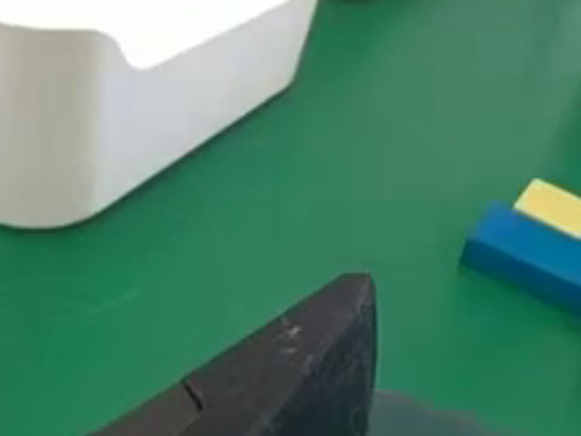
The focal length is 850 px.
**Question:** From where the camera sits, does the spot at column 285, row 369 lie nearer than the spot at column 479, row 295? (yes/no)
**Answer:** Yes.

**Question:** Length of the straight line joining the spot at column 285, row 369 and the spot at column 85, row 358? Measure in inches.
**Answer:** 7.9

**Question:** How far from the camera would you say the spot at column 408, row 313 is? Measure in inches.
**Answer:** 11.9

**Question:** Depth of the spot at column 85, row 358 from the viewer? Measure in inches.
**Answer:** 10.6

**Question:** Quick one: depth of the spot at column 521, row 313? Measure in inches.
**Answer:** 12.2

**Question:** Farther one, the spot at column 135, row 403 or the spot at column 182, row 56?
**Answer:** spot at column 182, row 56

